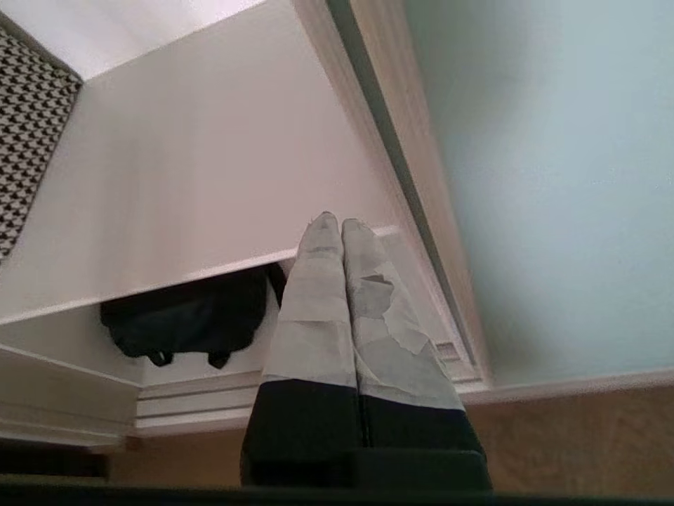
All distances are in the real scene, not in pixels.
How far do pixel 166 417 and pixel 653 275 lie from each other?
963 mm

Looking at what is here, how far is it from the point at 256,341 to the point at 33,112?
632 mm

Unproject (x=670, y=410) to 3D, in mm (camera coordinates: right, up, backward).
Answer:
(587, -279, -839)

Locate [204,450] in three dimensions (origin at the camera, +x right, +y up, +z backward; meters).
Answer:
(-0.311, -0.463, -1.022)

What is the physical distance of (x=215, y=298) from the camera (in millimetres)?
955

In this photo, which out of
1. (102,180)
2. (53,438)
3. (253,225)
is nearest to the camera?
(253,225)

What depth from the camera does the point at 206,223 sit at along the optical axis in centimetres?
59.1

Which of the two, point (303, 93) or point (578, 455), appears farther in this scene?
point (578, 455)

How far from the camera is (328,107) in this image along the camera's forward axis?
2.002 feet

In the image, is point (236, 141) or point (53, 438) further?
point (53, 438)

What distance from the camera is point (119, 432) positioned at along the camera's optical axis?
3.279 feet

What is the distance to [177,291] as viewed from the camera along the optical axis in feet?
3.147

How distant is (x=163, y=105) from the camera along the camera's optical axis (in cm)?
73.6

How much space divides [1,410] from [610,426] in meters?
1.099

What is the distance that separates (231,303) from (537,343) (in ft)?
1.950

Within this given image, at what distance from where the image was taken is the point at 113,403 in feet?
3.226

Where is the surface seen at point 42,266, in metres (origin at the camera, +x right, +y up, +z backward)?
(-0.461, -0.021, -0.659)

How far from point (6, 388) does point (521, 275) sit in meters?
0.865

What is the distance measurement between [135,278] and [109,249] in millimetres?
80

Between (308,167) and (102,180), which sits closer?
(308,167)

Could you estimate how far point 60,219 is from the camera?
2.275 ft

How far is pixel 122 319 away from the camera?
0.928 meters

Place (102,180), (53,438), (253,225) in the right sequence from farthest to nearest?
(53,438) → (102,180) → (253,225)
